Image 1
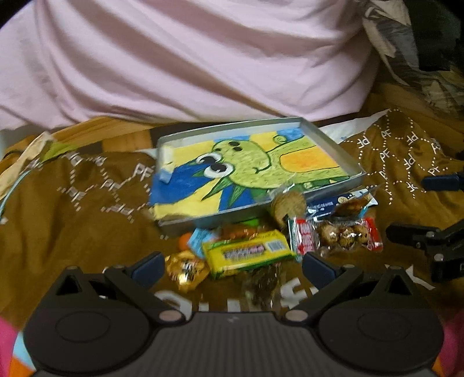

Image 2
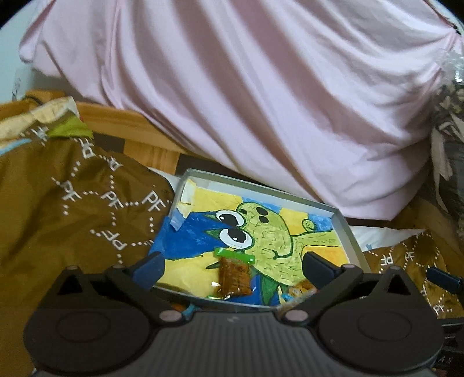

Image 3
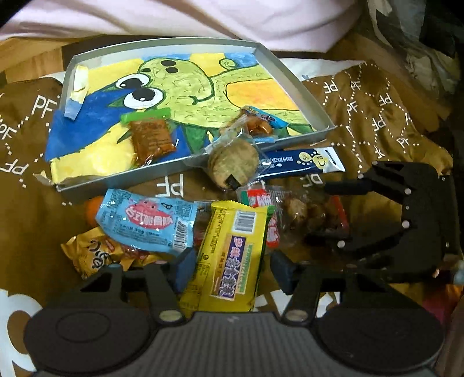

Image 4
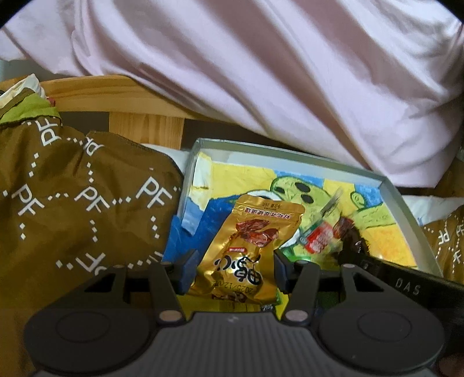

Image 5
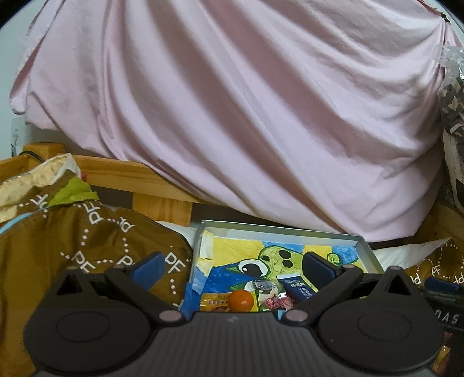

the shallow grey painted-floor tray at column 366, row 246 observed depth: 39.6 centimetres.
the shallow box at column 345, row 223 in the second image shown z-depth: 42.6 centimetres.
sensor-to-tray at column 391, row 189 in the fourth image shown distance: 31.8 centimetres.
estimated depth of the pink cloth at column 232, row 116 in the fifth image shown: 33.4 centimetres.
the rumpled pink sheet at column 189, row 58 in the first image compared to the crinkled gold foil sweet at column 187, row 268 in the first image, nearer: The crinkled gold foil sweet.
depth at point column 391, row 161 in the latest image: 42.0 centimetres.
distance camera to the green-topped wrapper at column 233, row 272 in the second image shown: 28.1 centimetres.
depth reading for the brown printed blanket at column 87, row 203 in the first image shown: 27.7 centimetres.
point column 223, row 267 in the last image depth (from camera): 34.3 centimetres.
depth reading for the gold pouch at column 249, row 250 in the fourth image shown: 14.2 centimetres.
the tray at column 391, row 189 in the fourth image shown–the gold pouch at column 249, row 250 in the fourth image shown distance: 33.5 centimetres.
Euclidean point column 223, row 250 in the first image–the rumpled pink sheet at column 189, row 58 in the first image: 37.0 centimetres.
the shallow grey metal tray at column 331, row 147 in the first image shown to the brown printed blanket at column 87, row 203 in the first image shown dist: 47.1 centimetres.
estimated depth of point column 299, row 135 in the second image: 41.0 centimetres.
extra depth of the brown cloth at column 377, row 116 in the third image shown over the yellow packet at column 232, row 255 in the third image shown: 18.8 centimetres.
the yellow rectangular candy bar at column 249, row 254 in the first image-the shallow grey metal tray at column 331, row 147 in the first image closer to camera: The yellow rectangular candy bar.
